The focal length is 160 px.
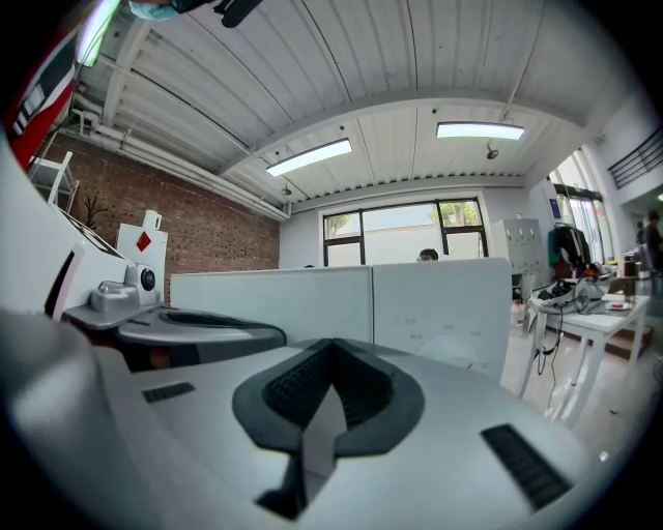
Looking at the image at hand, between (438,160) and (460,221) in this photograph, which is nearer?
(438,160)

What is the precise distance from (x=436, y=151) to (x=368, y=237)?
197.9 centimetres

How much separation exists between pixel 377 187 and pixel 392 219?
708 millimetres

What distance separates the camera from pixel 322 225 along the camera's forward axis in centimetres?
345.3

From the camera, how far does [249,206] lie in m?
2.778

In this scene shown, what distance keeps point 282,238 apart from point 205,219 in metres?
1.858

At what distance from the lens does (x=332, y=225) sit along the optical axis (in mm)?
3468

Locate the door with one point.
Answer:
(300, 295)

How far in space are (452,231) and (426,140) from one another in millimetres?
1756

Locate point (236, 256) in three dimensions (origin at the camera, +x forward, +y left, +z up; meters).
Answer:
(2.655, 1.785, 0.146)

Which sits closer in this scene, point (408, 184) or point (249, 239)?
point (408, 184)

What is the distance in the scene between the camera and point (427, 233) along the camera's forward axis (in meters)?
2.751

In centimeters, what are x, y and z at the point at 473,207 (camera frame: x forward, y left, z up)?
(241.5, -285.7, 114.2)

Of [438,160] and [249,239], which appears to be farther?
[249,239]

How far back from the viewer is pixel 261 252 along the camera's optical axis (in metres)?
3.236

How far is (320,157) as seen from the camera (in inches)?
66.27

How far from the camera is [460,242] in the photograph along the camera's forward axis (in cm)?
251.2

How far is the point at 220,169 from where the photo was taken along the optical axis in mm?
2015
